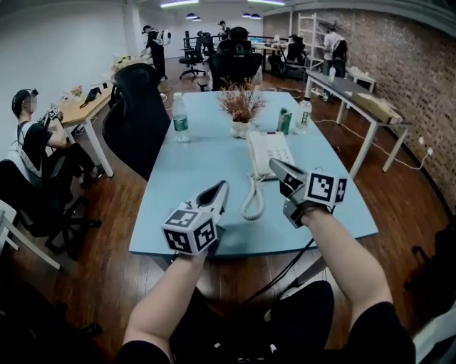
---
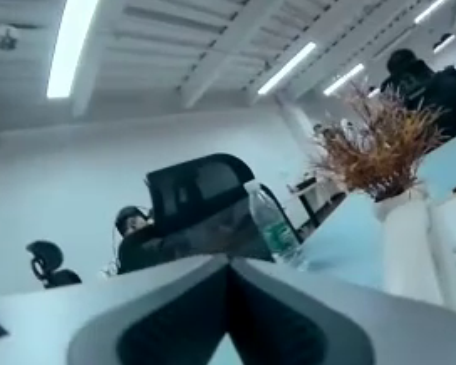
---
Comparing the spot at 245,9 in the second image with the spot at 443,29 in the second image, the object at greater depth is the spot at 443,29 in the second image.
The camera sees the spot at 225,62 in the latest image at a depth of 3.04 m.
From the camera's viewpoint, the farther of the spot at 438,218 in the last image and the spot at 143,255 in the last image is the spot at 143,255 in the last image.
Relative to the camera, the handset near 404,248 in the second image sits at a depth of 0.26 m.
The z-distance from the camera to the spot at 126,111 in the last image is 3.14 m.
